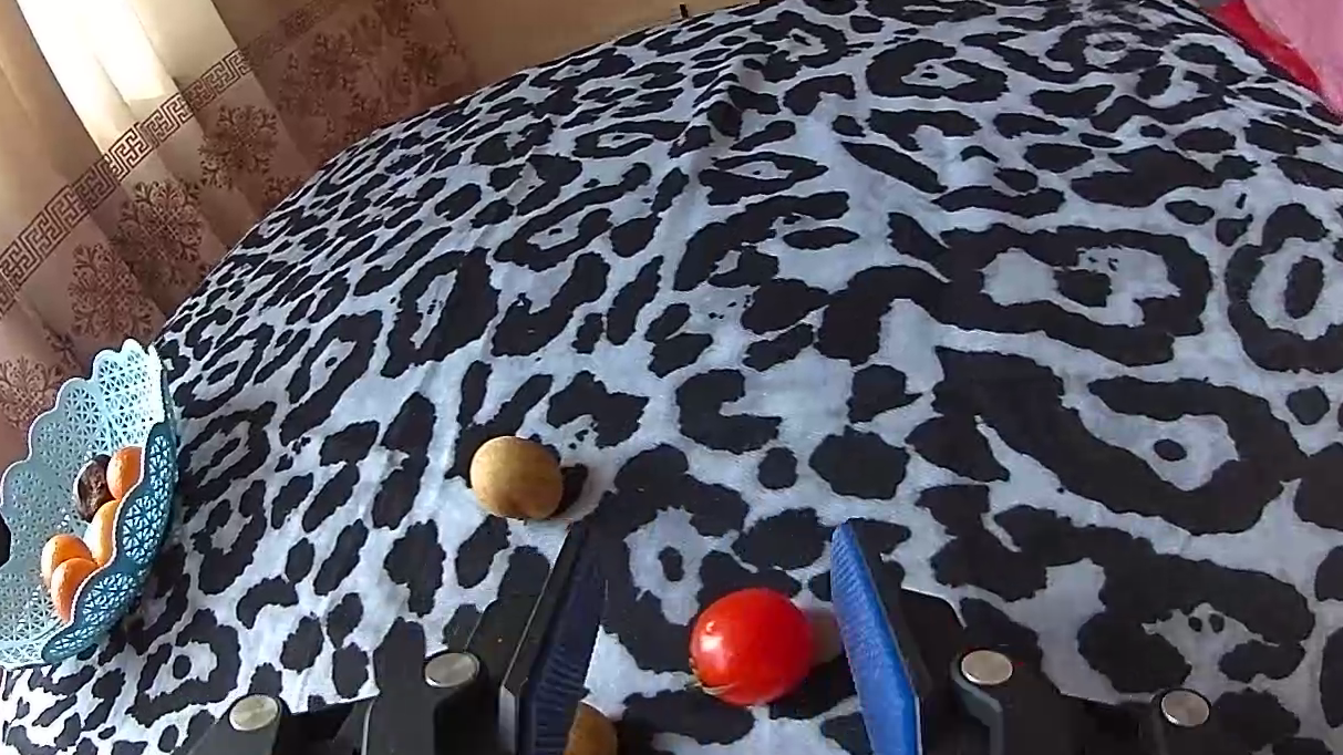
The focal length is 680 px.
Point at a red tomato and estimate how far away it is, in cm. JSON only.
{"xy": [752, 641], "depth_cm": 13.9}
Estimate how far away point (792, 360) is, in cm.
21.4
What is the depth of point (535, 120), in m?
0.419
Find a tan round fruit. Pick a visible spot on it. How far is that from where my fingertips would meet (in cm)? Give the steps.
Where the fingertips would meet: pixel (724, 553), depth ≈ 12.9 cm
Tan round fruit: pixel (517, 482), depth ≈ 19.4 cm
Forward = object depth − fingertip depth = 19.4 − 12.9 = 6.5 cm
Right of the fingertips ≈ -6.1 cm
Down from the fingertips ≈ -0.2 cm
Distance = √(forward² + right² + down²) = √(6.5² + (-6.1)² + (-0.2)²) = 8.9 cm
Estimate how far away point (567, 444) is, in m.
0.225
